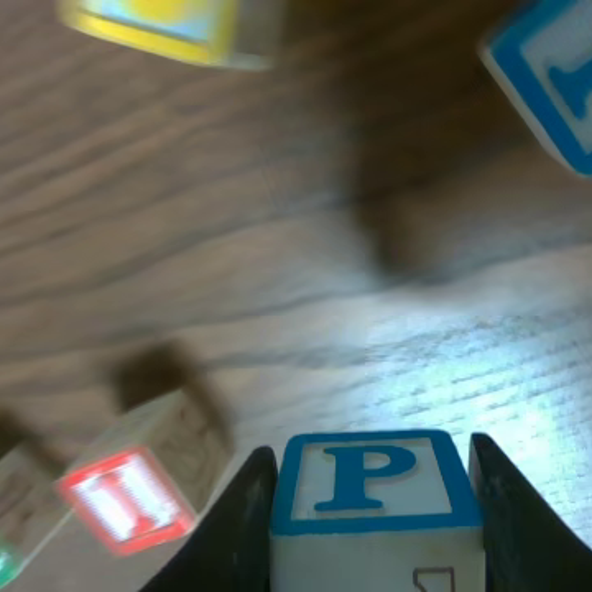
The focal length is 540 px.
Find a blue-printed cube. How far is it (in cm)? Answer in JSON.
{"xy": [377, 517], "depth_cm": 7.6}
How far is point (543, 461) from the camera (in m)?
0.16
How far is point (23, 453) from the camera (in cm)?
18.8
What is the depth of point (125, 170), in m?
0.14
